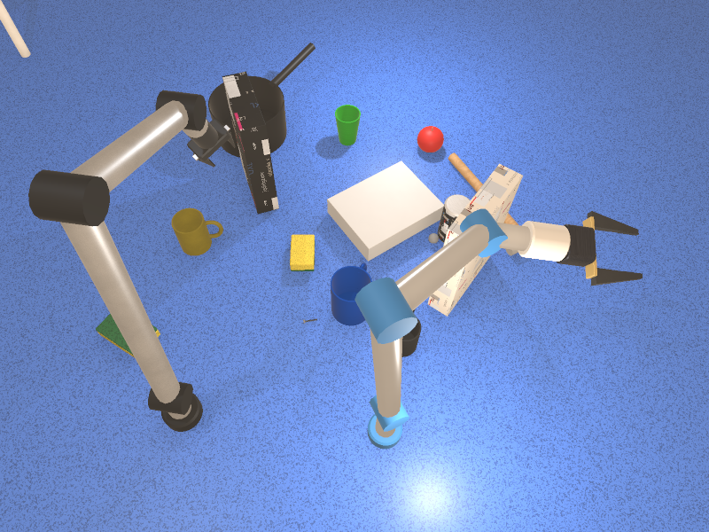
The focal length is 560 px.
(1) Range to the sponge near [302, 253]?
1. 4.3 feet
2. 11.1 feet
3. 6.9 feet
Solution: 1
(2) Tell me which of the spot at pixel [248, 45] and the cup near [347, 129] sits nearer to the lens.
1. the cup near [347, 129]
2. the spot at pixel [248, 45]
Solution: 1
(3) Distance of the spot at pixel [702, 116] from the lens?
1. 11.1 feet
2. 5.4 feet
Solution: 2
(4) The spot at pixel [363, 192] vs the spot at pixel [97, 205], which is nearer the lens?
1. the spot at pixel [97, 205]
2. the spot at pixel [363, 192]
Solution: 1
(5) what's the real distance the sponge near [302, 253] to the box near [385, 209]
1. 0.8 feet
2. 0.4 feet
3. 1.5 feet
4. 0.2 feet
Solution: 1
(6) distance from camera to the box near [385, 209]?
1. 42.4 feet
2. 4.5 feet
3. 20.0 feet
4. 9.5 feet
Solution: 2
